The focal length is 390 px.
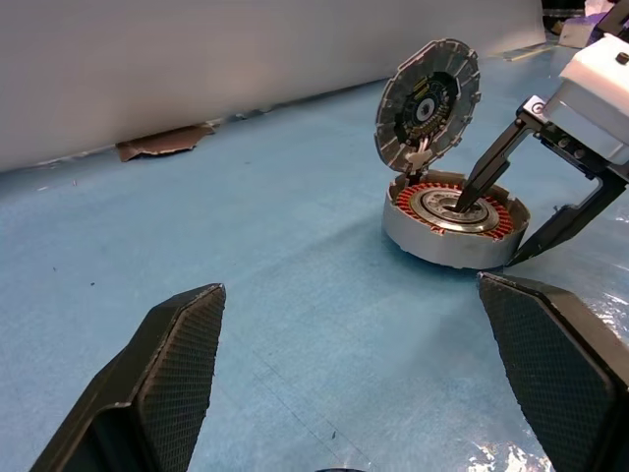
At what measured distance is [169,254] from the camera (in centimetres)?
28.0

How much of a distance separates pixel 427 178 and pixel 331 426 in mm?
195

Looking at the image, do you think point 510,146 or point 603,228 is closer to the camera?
point 510,146

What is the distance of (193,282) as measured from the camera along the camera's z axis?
0.25 metres

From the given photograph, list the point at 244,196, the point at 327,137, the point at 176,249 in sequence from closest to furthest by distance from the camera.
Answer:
the point at 176,249
the point at 244,196
the point at 327,137

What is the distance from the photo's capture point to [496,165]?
0.24 meters

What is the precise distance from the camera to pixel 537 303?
78 millimetres

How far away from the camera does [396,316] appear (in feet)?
0.74

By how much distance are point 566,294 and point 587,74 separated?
5.08 inches

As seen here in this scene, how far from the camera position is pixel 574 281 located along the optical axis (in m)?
0.25

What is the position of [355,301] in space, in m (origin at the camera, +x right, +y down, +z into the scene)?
(0.023, 0.035, 0.236)

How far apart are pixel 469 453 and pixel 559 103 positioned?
0.520 feet

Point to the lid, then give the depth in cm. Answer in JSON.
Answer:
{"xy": [429, 103], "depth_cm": 25.5}

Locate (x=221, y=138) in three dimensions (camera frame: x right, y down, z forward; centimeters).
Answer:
(-12.0, -13.1, 47.6)

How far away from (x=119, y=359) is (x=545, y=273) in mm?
267

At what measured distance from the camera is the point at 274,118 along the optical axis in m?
0.53

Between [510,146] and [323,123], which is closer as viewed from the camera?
[510,146]

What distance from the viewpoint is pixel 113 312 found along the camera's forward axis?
23.1 centimetres
